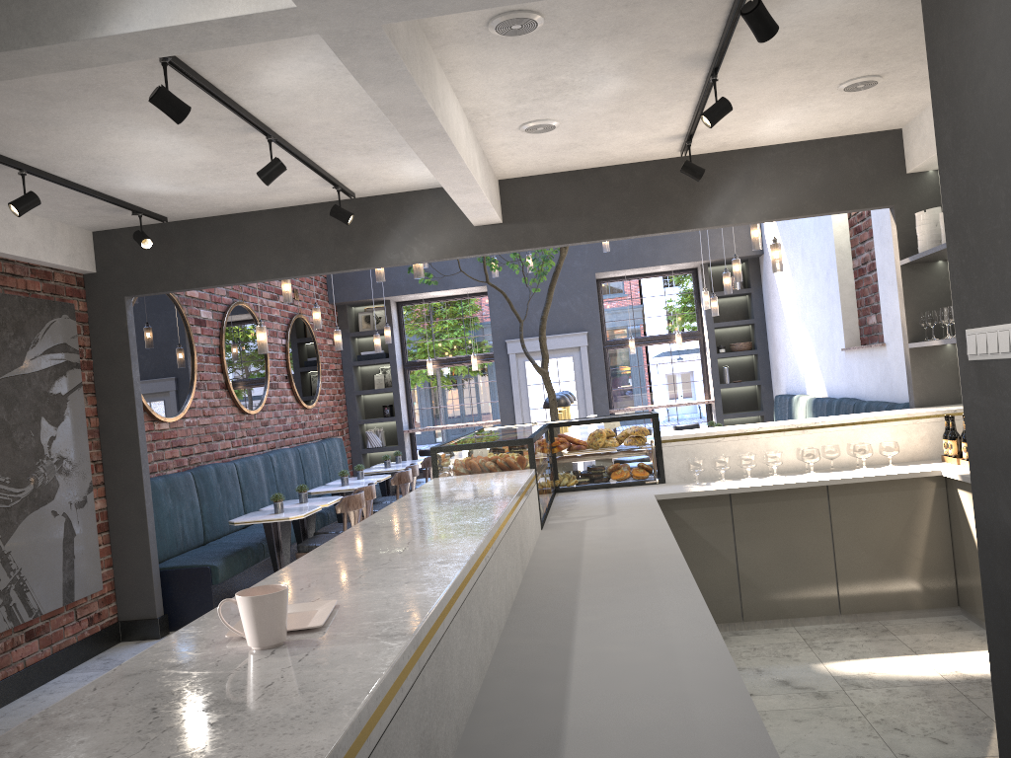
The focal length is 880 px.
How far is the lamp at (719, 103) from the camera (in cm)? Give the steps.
Edges: (716, 77), (702, 122)
True span ≈ 23.0 cm
Span in the image = √((716 − 702)² + (122 − 77)²) = 47 px
Distance = focal length × true span / span in the image = 880 × 23.0 / 47 = 430.6 cm
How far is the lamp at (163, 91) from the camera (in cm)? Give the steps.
Edges: (161, 63), (188, 114)
True span ≈ 22.8 cm
Span in the image = √((188 − 161)² + (114 − 63)²) = 58 px
Distance = focal length × true span / span in the image = 880 × 22.8 / 58 = 345.9 cm
